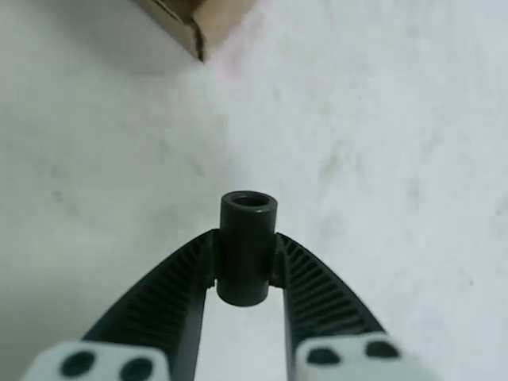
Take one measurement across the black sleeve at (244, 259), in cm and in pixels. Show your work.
True size ≈ 4.3 cm
Edge pixels: (240, 306), (251, 191)
Size in pixels = sqrt((251 - 240)^2 + (306 - 191)^2) = 116 px
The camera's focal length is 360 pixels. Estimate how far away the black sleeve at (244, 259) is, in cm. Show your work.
Distance = focal length * true size / size in pixels = 360 * 4.3 / 116 = 13.3 cm
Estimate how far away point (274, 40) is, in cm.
17.8
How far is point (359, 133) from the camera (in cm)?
19.2
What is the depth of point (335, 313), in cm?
9.1
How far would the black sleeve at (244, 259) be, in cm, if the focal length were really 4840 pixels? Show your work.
Distance = focal length * true size / size in pixels = 4840 * 4.3 / 116 = 179.4 cm
